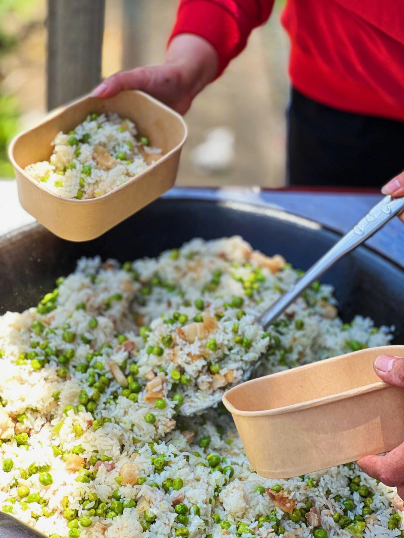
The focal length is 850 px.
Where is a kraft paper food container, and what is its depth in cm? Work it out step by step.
Location: (120, 197)
Edges: (23, 206), (183, 121)
Apparent size = √((183 - 23)² + (206 - 121)²) = 181 px
Physical size ≈ 15.2 cm
Depth = focal length · physical size / apparent size = 850 · 15.2 / 181 = 71.4 cm
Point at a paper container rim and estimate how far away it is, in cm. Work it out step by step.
Location: (116, 188)
Edges: (13, 165), (187, 132)
Apparent size = √((187 - 13)² + (165 - 132)²) = 177 px
Physical size ≈ 14.7 cm
Depth = focal length · physical size / apparent size = 850 · 14.7 / 177 = 70.6 cm
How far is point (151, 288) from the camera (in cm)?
89.9
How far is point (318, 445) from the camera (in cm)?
63.7
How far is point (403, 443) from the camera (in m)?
0.636
